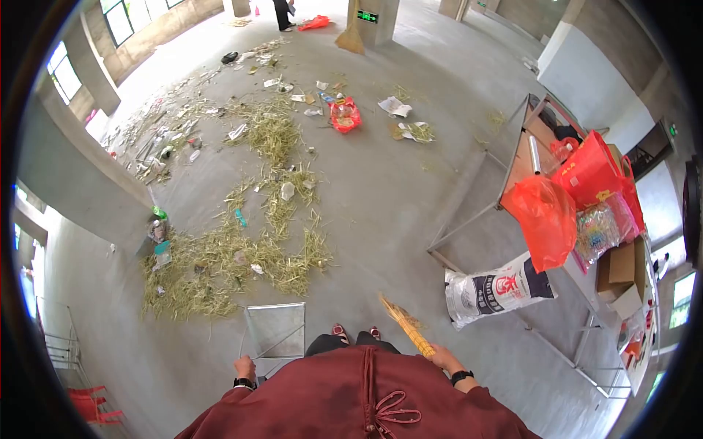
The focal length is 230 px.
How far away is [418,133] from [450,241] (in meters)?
0.951

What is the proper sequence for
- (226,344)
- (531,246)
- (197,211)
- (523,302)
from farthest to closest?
(197,211), (226,344), (523,302), (531,246)

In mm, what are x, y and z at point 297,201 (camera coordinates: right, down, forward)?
(-432, -83, 1554)

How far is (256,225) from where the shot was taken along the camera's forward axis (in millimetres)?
1445

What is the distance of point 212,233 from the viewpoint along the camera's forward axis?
139.8cm

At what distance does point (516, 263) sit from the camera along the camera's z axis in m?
0.983

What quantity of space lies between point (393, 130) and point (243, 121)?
1384 mm

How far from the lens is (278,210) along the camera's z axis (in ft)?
4.926

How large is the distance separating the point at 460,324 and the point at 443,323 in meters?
0.123

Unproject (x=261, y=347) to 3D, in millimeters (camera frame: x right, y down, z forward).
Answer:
(-544, 753, 1006)

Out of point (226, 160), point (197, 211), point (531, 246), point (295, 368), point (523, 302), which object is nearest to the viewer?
point (295, 368)

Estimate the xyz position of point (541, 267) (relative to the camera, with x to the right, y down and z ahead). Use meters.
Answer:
(0.685, 0.204, 0.618)

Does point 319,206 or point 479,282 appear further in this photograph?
point 319,206

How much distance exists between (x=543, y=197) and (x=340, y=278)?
119.4cm

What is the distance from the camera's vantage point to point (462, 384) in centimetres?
38.7

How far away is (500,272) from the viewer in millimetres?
1041

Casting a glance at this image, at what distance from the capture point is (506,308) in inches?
38.48

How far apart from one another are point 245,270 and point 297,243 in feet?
1.340

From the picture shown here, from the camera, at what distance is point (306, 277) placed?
1.359 meters

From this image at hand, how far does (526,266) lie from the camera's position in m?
0.860

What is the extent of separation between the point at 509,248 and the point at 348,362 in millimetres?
1833

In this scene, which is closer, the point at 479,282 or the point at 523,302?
the point at 523,302

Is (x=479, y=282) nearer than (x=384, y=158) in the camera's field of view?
Yes
